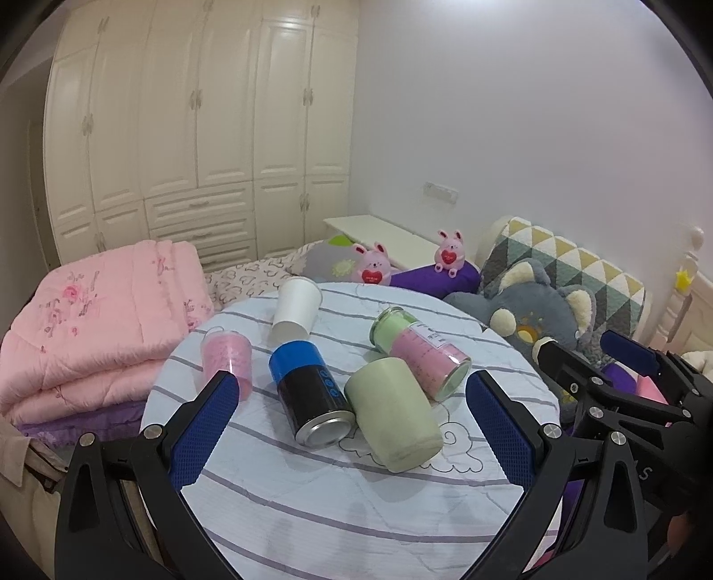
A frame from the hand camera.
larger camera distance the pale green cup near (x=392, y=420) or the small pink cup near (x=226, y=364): the small pink cup
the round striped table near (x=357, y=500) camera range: 20.2 centimeters
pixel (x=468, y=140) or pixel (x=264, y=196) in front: pixel (x=468, y=140)
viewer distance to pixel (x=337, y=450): 25.1 centimeters
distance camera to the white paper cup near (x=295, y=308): 37.6 centimeters
